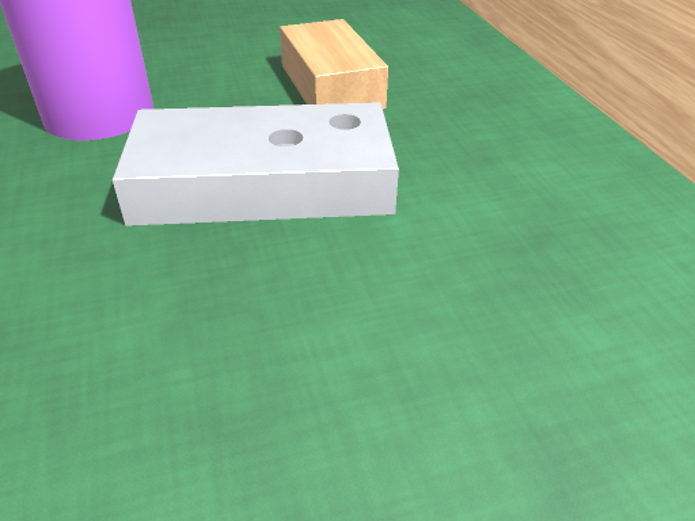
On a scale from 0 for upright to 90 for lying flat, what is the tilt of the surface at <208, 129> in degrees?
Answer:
90°
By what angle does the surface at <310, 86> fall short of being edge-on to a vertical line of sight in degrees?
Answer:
0°
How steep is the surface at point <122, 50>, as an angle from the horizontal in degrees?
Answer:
90°
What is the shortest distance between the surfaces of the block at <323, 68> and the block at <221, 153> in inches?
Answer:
1.3 inches
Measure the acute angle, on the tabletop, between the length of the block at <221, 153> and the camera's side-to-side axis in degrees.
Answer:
5°
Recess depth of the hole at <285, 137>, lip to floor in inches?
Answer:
0.3 inches
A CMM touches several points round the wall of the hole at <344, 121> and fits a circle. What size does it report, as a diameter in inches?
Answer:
0.7 inches
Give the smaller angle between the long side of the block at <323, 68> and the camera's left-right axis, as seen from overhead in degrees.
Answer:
71°
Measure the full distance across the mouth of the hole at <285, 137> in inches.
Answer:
0.7 inches
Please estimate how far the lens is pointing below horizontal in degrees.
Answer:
41°
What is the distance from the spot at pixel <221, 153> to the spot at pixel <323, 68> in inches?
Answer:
4.2 inches
